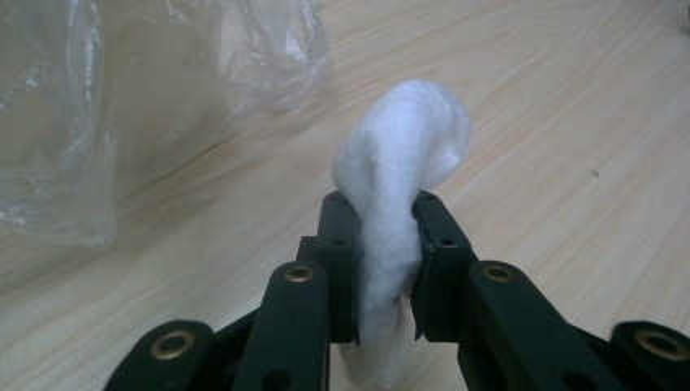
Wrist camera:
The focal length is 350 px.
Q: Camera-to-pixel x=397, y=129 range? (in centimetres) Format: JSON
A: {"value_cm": 8.8}
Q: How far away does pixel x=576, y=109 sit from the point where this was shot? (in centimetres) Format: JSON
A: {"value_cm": 21.9}
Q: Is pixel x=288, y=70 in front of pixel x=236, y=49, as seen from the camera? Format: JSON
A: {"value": false}
